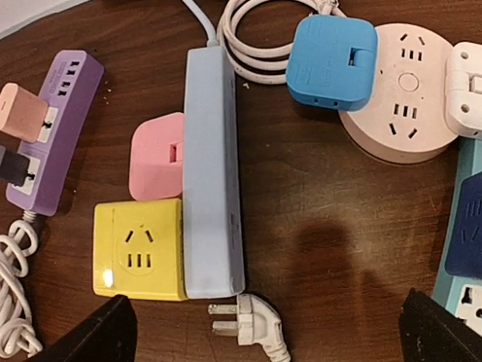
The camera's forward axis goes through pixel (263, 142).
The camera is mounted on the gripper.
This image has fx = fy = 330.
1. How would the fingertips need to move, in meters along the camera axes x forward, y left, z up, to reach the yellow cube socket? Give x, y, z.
(0.085, 0.074, 0.000)
